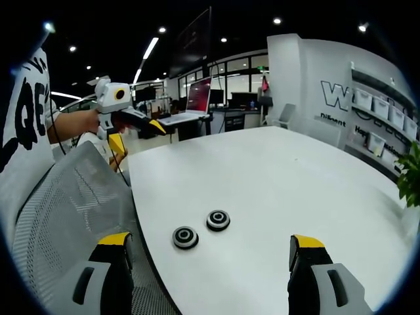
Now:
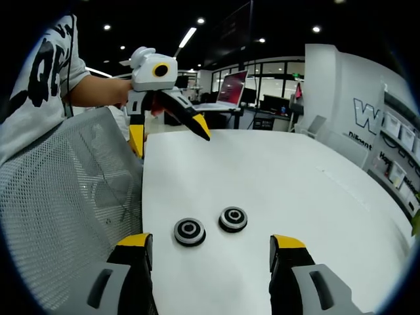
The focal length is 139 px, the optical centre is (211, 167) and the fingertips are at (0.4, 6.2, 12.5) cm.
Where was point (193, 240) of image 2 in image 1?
[189, 243]
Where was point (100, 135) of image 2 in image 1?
[90, 167]
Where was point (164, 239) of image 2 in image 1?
[165, 246]
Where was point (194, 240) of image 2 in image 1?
[189, 243]
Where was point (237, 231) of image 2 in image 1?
[223, 229]
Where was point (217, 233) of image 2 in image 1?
[207, 234]
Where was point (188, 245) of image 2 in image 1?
[185, 248]
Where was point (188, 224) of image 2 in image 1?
[183, 231]
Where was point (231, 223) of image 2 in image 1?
[216, 223]
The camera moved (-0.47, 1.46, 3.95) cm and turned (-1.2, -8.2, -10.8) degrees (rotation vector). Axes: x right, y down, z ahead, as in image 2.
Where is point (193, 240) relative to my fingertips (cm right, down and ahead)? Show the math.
Match in image 1: (189, 243)
Lens distortion: too large to triangulate
Depth ≈ 16.1 cm
Right of the camera ≈ -2.3 cm
Down from the camera ≈ 9.4 cm
From the fingertips = (right, down, depth) - fingertips = (-2.3, 9.4, 16.1) - (0.4, 6.2, 12.5) = (-2.7, 3.2, 3.6) cm
If I closed now, would that point be between the fingertips? no
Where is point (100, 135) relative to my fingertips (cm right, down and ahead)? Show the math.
Match in image 1: (90, 167)
Lens distortion: too large to triangulate
Depth ≈ 20.3 cm
Right of the camera ≈ -21.8 cm
Down from the camera ≈ -6.3 cm
From the fingertips = (right, down, depth) - fingertips = (-21.8, -6.3, 20.3) - (0.4, 6.2, 12.5) = (-22.2, -12.5, 7.8) cm
If I closed now, would that point be between the fingertips? no
